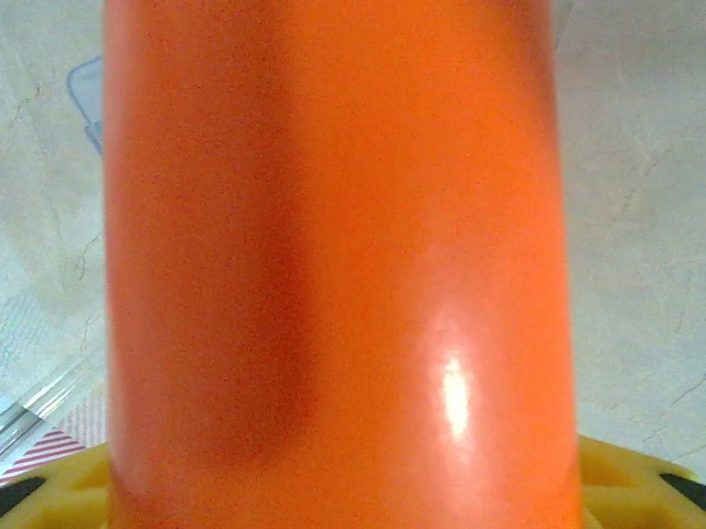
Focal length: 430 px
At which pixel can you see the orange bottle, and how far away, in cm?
331,220, 4.8 centimeters
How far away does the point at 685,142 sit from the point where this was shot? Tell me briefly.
Close to 8.0 centimeters.
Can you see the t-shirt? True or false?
false
